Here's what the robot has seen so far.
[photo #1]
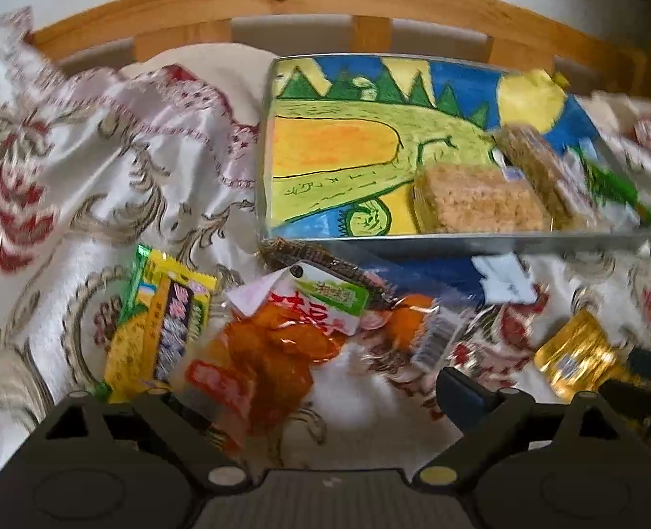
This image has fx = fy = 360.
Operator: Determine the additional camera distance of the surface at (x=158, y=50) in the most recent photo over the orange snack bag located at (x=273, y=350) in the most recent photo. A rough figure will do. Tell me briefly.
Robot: Around 17 cm, I think.
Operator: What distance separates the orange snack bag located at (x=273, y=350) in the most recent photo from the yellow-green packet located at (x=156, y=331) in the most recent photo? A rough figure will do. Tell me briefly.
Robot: Around 6 cm, point to point.
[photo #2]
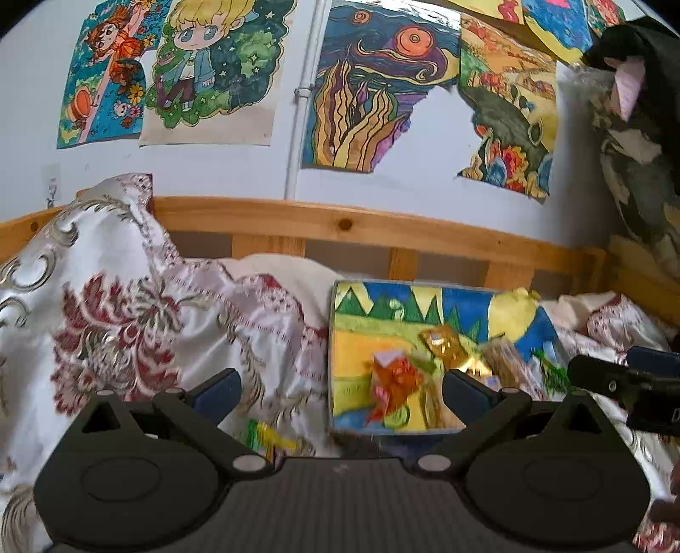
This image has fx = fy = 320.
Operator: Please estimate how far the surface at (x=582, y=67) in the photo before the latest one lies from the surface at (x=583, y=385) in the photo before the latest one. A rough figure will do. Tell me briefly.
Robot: Somewhere around 52 cm.
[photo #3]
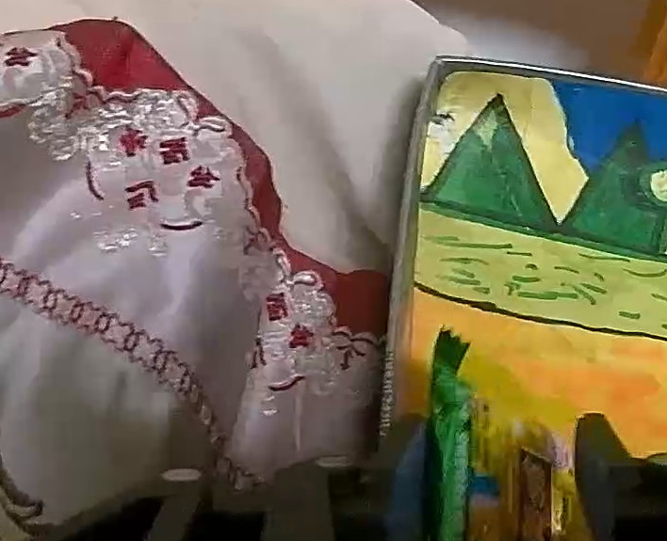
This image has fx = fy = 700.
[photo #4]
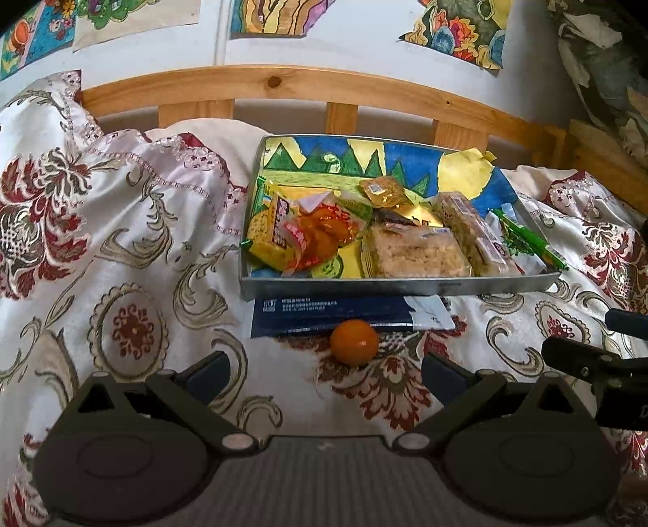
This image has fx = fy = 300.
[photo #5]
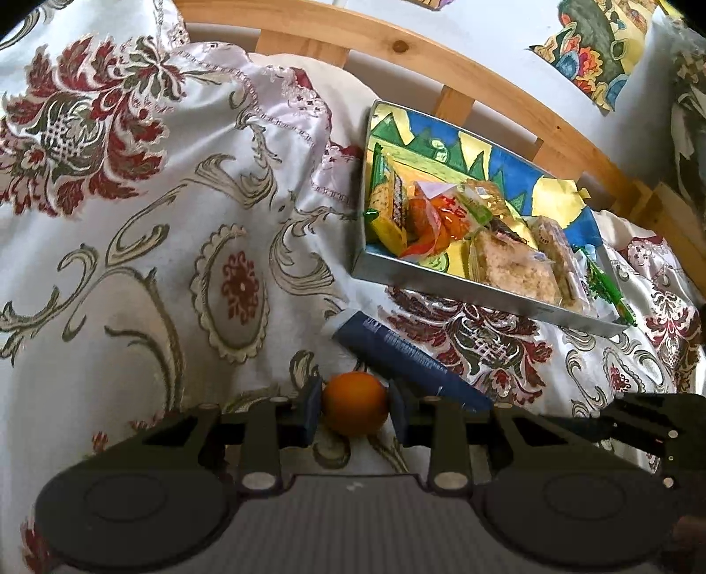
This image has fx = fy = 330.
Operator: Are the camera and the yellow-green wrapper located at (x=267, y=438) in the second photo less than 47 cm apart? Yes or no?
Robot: yes
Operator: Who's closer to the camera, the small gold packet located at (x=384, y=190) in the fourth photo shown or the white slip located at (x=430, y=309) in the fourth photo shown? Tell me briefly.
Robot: Closer: the white slip
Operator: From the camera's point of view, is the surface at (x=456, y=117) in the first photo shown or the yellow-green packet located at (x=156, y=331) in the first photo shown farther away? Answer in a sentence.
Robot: I think the surface at (x=456, y=117) in the first photo shown.
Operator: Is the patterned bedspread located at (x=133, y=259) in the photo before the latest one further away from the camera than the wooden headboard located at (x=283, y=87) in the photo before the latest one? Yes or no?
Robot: no
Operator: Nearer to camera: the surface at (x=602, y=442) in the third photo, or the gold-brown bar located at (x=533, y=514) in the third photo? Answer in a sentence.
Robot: That would be the surface at (x=602, y=442) in the third photo.
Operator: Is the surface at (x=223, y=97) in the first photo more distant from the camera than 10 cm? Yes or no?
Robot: yes
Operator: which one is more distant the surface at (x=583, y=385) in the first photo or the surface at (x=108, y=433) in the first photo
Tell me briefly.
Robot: Farther: the surface at (x=583, y=385) in the first photo
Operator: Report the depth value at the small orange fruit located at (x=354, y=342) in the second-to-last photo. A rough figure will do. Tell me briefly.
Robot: Close to 20 cm.
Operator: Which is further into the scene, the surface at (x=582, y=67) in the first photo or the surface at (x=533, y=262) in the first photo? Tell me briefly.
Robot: The surface at (x=582, y=67) in the first photo.
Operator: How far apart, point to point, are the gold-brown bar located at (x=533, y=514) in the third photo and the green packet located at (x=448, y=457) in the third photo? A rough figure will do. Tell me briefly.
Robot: Best guess: 3 cm.
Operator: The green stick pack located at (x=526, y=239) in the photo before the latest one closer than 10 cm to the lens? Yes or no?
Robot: no
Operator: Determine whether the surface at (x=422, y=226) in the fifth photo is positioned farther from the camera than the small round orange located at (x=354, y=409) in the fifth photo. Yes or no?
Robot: yes
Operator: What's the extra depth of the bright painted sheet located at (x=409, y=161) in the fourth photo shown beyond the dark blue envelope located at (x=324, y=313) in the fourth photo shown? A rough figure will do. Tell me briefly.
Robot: 17 cm.
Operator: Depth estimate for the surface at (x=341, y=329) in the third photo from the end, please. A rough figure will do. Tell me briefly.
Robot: Somewhere near 22 cm.
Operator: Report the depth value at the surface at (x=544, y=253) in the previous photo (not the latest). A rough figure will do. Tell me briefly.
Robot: Somewhere near 28 cm.
